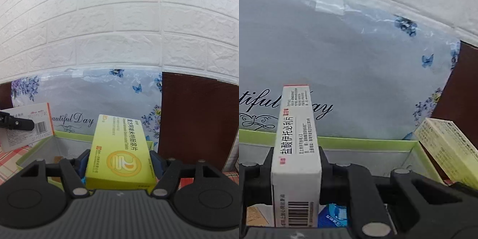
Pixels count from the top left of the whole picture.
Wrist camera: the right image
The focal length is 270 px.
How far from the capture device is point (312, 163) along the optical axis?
0.10 metres

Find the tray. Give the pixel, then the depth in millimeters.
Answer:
(264, 134), 288 millimeters

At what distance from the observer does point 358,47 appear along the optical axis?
278 mm

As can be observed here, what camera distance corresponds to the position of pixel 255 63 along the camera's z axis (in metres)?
0.25

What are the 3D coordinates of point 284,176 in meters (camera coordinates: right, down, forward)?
(-0.025, 0.020, 0.090)

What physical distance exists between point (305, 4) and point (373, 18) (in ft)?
0.24

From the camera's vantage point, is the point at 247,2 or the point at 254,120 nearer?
the point at 247,2

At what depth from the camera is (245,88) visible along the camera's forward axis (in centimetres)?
25.8

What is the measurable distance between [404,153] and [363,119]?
9.6cm

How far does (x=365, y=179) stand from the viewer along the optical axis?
96mm

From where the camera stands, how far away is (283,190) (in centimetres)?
9.3

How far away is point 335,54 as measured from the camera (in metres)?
0.27

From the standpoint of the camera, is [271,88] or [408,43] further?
[408,43]

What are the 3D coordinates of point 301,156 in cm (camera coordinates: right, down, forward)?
(-2.1, 1.4, 10.0)

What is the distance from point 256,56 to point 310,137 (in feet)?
0.55

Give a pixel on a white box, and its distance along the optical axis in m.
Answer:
[296, 150], 0.104 m

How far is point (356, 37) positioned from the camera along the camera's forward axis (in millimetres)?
270

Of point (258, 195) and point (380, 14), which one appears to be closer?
point (258, 195)
